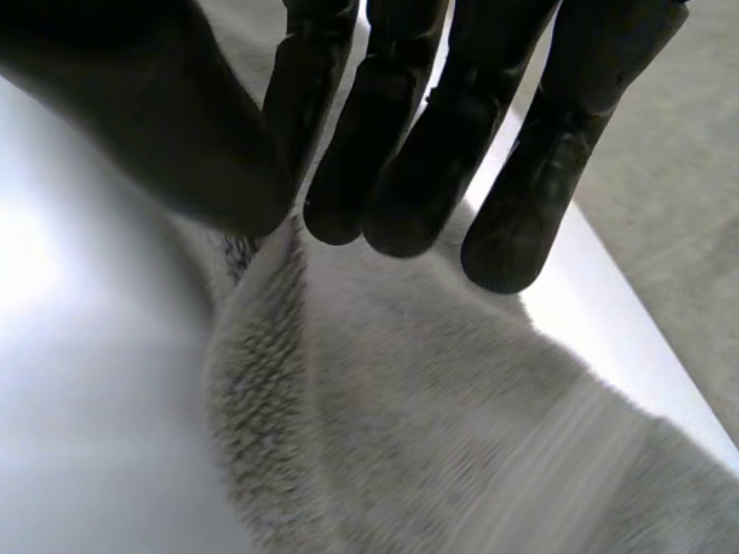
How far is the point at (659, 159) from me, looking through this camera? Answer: 0.65 metres.
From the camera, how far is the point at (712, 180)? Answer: 0.61 metres.
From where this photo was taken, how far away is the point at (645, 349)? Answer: 0.57 metres.
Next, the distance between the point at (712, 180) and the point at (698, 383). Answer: 0.21 metres.
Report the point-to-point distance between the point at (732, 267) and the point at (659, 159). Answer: 0.14 metres.
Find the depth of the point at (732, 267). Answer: 0.59 metres.
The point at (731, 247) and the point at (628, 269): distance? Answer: 0.10 metres.
